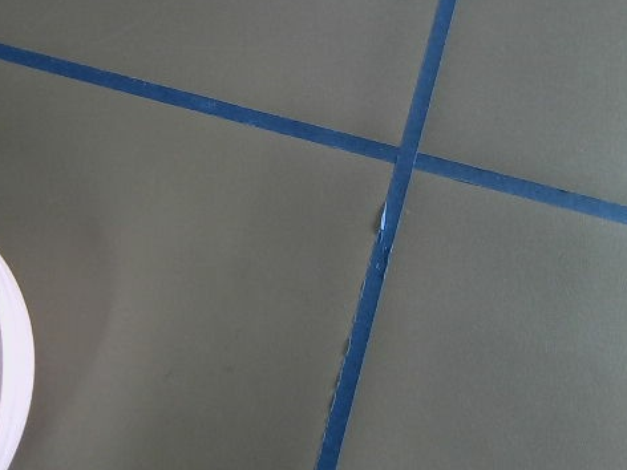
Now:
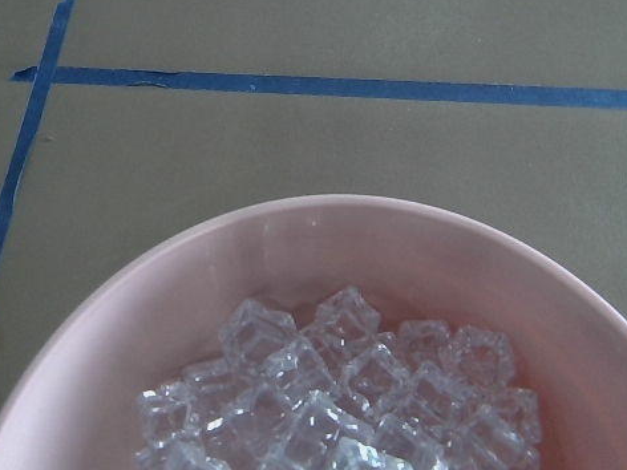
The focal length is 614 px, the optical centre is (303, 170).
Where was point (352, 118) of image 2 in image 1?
[13, 84]
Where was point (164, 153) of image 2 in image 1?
out of view
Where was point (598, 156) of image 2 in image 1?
[184, 151]
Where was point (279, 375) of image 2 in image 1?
out of view
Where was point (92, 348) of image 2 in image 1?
out of view
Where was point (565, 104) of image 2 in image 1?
[176, 105]
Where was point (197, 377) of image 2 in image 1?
out of view
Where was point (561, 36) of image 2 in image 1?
[196, 48]
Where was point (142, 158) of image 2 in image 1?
out of view
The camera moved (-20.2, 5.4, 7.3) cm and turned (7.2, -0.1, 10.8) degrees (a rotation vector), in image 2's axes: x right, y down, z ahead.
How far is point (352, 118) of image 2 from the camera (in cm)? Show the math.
In image 1: (13, 84)
Lens distortion: small
Without the rotation = (13, 84) rotated by (-7.2, 0.1, -10.8) degrees = (12, 217)
Shift in x = 12 − 352 = -340 px
Pixels from centre = 12 − 303 = -291 px
Depth = (focal length × move right − pixels from centre × move ahead) ÷ shift = (614 × (-20.2) − (-291) × 7.3) ÷ (-340) = (-12402.8 − (-2124.3)) ÷ (-340) = -10278.5 ÷ (-340) = 30.2 cm
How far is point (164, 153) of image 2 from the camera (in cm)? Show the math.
In image 1: out of view, so can't triangulate
Estimated depth ≈ 30.6 cm
